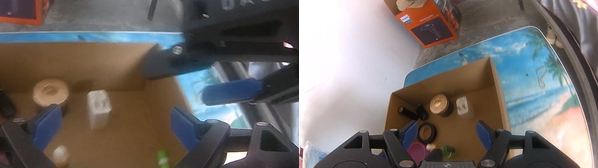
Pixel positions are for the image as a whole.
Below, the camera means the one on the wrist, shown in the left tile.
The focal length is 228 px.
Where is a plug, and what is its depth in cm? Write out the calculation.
Position in the image: (98, 109)
Endpoints: (87, 111), (111, 108)
Size in the image = sqrt((111 - 87)^2 + (111 - 108)^2) = 24 px
Physical size: about 3.5 cm
Depth = focal length * physical size / size in the image = 228 * 3.5 / 24 = 33.2 cm
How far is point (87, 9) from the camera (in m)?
1.470
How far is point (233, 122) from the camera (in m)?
0.384
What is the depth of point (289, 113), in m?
0.352
